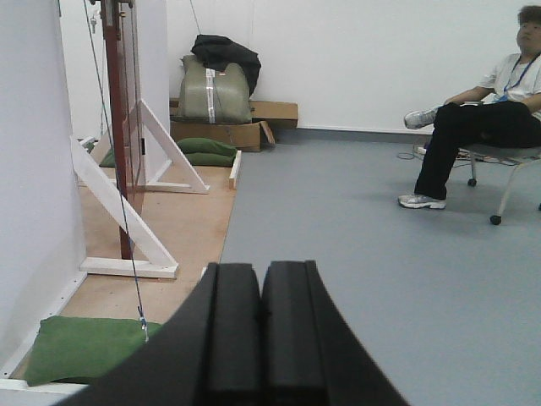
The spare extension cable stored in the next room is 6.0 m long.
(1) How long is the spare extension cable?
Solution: 6.0 m
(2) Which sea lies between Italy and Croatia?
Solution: The Adriatic Sea
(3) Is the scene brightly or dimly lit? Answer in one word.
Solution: Brightly
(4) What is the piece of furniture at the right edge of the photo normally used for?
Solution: It is normally used for sitting on.
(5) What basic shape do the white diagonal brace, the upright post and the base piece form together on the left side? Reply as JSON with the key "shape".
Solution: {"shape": "triangle"}
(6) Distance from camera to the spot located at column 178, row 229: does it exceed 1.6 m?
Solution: yes
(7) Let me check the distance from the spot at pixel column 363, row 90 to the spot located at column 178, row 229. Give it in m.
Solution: about 2.51 m
